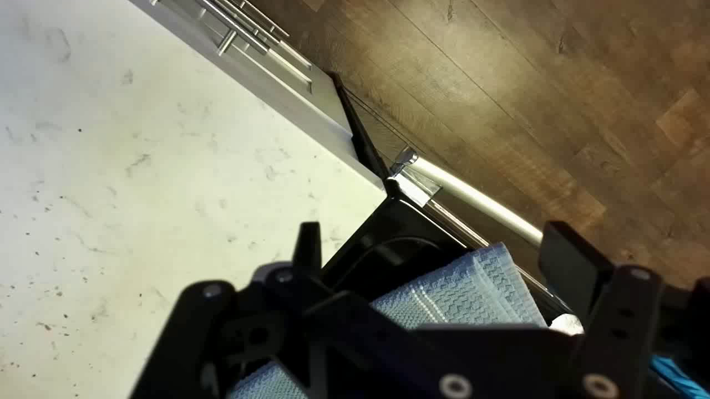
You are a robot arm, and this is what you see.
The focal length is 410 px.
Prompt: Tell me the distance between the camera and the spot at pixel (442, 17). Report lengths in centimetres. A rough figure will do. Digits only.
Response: 117

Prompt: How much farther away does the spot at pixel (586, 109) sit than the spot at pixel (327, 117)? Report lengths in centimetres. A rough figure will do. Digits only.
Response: 76

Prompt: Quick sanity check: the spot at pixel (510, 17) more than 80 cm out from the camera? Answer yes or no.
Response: Yes.

